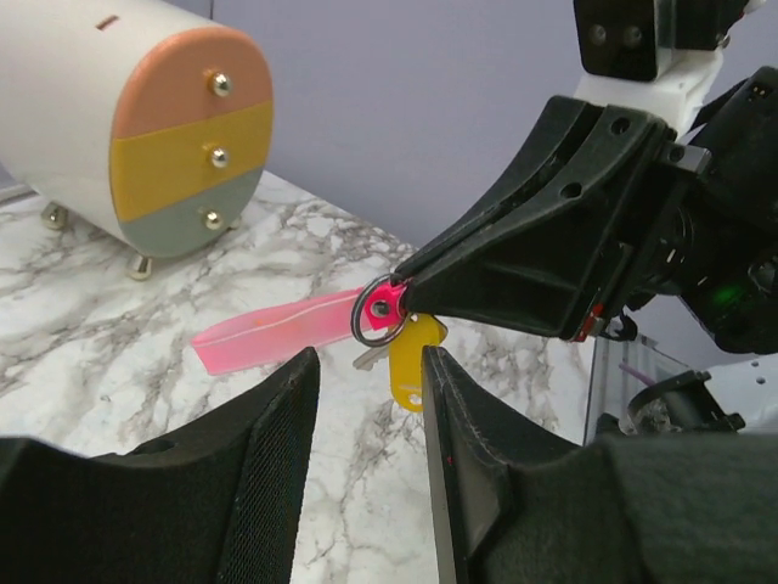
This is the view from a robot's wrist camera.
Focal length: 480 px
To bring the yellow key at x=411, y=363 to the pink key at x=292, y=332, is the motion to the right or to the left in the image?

Left

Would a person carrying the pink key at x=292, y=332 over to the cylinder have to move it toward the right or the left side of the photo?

Left

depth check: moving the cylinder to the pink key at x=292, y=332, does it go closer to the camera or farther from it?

Closer

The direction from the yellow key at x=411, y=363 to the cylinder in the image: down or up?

Up

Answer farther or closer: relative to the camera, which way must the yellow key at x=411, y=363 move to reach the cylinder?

Farther

